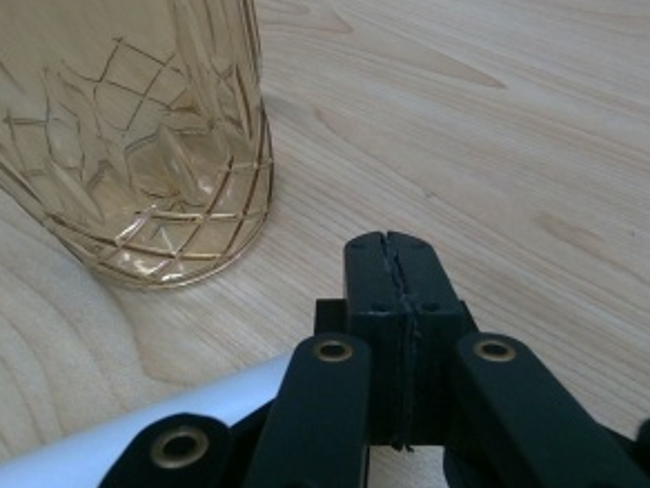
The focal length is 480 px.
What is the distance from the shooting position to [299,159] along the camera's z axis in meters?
0.174

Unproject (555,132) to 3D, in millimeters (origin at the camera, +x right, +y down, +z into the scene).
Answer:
(84, -41, 173)

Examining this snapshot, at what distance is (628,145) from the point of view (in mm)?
168

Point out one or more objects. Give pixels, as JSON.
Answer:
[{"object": "toothbrush handle", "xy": [63, 460]}]

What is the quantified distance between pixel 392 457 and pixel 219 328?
0.197 feet

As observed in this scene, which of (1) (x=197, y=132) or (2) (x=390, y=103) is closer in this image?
(1) (x=197, y=132)

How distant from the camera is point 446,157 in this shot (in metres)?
0.171

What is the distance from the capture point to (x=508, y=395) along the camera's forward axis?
62 mm

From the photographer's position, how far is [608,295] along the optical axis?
5.46 inches

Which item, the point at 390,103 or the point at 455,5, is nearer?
the point at 390,103

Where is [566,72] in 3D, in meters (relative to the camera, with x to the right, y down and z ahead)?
(0.097, -0.069, 0.190)

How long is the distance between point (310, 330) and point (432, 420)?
6.3 centimetres

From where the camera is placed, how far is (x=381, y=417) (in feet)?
0.263

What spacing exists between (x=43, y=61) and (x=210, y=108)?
3.3cm

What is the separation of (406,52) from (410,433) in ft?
0.548

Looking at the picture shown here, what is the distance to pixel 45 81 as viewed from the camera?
9.1 centimetres

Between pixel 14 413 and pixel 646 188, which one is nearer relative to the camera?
pixel 14 413

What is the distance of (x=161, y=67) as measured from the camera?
0.096 meters
